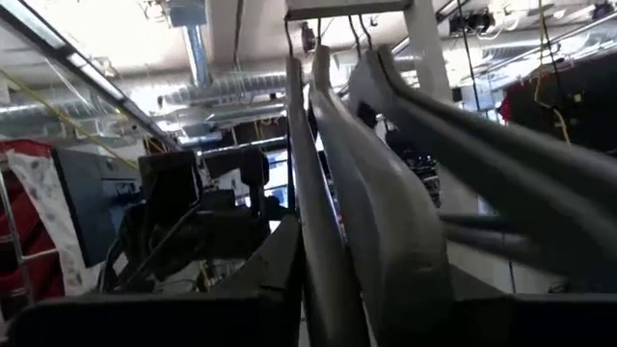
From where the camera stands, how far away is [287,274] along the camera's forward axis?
0.06 meters

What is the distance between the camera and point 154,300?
1.28 inches

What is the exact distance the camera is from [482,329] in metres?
0.04

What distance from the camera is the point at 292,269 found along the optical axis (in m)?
0.07

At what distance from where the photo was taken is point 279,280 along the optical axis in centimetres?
6.1

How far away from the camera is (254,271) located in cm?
6.5

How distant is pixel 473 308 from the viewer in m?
0.05

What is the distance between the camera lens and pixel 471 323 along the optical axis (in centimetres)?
4.7
